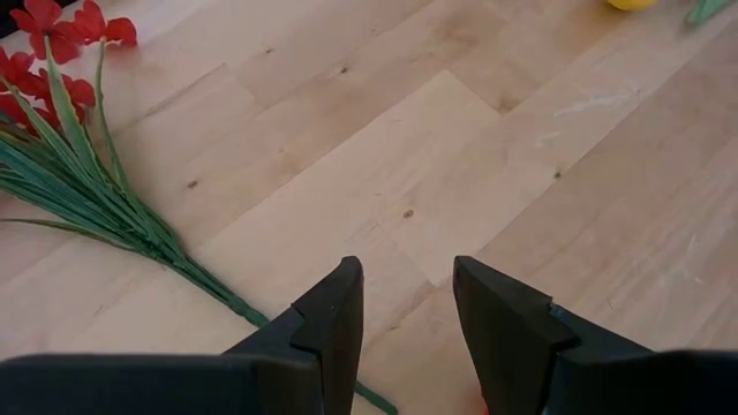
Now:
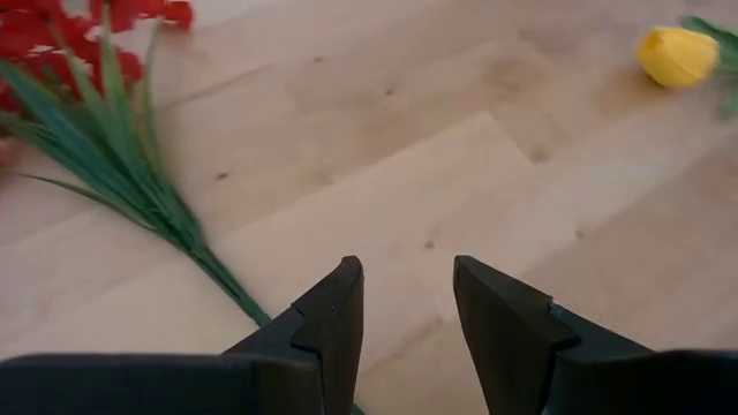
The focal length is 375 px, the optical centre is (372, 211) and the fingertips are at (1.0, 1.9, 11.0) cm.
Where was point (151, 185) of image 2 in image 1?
[122, 206]
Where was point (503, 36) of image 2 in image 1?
out of view
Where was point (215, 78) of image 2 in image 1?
[170, 89]
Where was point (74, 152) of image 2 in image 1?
[40, 188]
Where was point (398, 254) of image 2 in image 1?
[378, 228]
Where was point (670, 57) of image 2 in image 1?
out of view
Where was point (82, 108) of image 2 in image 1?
[40, 144]
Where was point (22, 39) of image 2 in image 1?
out of view
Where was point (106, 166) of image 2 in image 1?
[75, 196]
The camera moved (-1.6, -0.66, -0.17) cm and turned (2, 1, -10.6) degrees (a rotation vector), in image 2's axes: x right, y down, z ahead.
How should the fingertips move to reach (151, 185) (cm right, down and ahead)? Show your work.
In image 1: (122, 206)
Lens distortion: small
Without the rotation = (122, 206) rotated by (-2, -1, 10.6) degrees = (117, 172)
Parallax in x = 117 - 151 = -34 px
Pixels from centre = 117 - 372 = -255 px
Depth = (focal length * move right - pixels from centre * move ahead) / parallax = (375 * (-1.6) - (-255) * (-0.17)) / (-34) = (-600 - 43.35) / (-34) = -643.35 / (-34) = 18.9 cm
Right of the camera = (x - centre x) * depth / focal length = (151 - 372) * 18.9 / 375 = -11.1 cm
Down from the camera = (y - centre y) * depth / focal length = (185 - 211) * 18.9 / 375 = -1.3 cm
From the fingertips = (right, down, depth) - fingertips = (-11.1, -1.3, 18.9) - (1.0, 1.9, 11.0) = (-12.1, -3.2, 7.9) cm
Would closing now pinch that exact spot? no
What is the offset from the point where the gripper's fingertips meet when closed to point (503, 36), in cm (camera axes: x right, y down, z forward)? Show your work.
In image 1: out of view, so can't triangulate
Depth ~ 25.9 cm
Right of the camera = (x - centre x) * depth / focal length = (503 - 372) * 25.9 / 375 = 9.0 cm
Down from the camera = (y - centre y) * depth / focal length = (36 - 211) * 25.9 / 375 = -12.1 cm
From the fingertips = (right, down, depth) - fingertips = (9.0, -12.1, 25.9) - (1.0, 1.9, 11.0) = (8.0, -14.0, 14.9) cm
Would closing now pinch that exact spot? no
